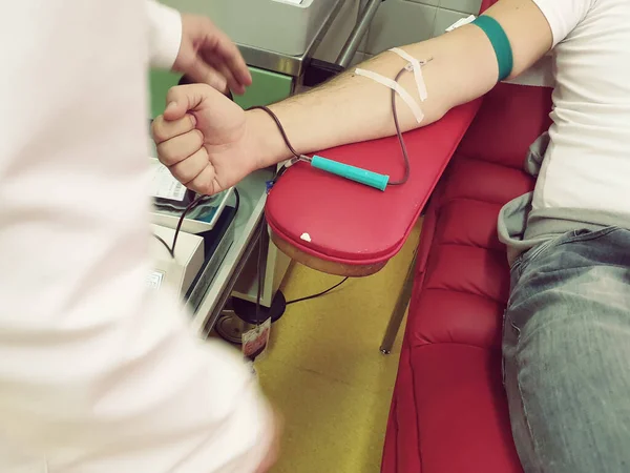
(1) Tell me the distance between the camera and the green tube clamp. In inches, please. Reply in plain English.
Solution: Estimated at 42.2 inches.
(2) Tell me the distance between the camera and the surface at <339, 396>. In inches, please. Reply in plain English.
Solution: Estimated at 62.6 inches.
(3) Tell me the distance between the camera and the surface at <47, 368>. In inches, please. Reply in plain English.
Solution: Estimated at 24.5 inches.
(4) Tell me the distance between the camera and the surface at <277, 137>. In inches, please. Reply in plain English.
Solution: Estimated at 44.0 inches.
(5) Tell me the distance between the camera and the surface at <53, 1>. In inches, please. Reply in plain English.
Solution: Estimated at 22.7 inches.
